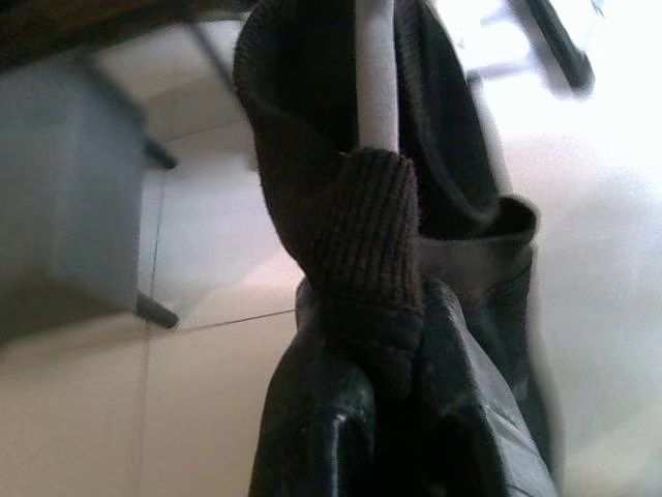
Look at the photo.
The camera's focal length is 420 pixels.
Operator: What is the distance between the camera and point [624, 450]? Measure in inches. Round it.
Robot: 22 inches
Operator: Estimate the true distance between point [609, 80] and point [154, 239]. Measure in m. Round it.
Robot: 0.99 meters
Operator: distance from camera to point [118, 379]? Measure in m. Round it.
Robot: 0.82 meters
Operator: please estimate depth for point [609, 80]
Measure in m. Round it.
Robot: 0.80 meters
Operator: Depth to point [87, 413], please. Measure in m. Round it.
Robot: 0.81 meters
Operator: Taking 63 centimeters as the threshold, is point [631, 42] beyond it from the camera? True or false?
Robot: true
